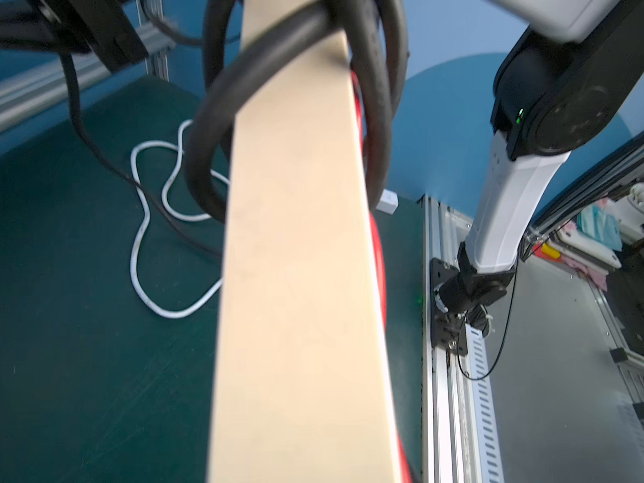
**Please tell me the depth of pixel (56, 103) as seen from the camera. I need it in inches. Tell me briefly.**
Roughly 16.0 inches.

**Please tell me the depth of pixel (14, 221) as seen from the camera. I need it in inches. Tell me briefly.**
Roughly 13.4 inches.

**Please tell me the depth of pixel (42, 33) as seen from the camera. I need it in inches. Tell me briefly.**
Roughly 6.5 inches.

